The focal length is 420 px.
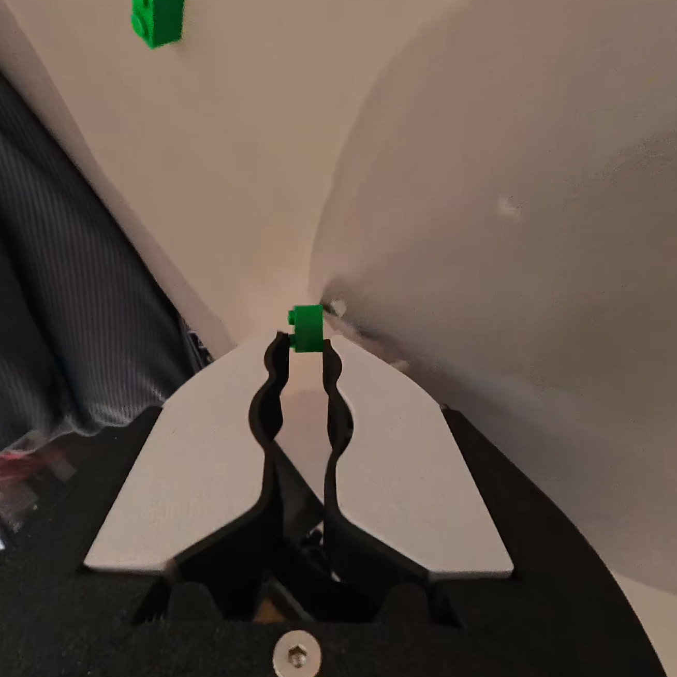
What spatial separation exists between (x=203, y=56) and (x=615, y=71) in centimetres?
10.1

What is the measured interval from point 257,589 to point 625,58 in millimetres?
203

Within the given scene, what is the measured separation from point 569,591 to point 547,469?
2.30 inches

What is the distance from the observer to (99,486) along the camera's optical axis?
2.74 inches

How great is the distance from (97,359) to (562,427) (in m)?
0.288

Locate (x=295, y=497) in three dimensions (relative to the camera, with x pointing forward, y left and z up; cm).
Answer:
(37.4, 4.1, -14.9)

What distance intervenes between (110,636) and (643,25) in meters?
0.101

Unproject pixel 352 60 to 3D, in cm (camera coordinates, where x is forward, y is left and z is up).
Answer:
(8.7, -0.2, 5.4)

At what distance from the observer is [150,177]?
0.190 m

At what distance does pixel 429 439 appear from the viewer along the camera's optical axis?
0.087m

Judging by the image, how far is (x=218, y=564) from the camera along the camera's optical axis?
63 millimetres

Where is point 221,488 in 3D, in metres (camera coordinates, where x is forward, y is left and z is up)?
(0.072, 0.021, -0.027)

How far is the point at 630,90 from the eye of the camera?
0.202 ft

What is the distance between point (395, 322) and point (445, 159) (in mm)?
50

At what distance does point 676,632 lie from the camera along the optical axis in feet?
0.380

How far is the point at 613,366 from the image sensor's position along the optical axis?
0.085 m

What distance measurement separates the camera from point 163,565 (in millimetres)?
58

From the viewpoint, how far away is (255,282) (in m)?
0.177
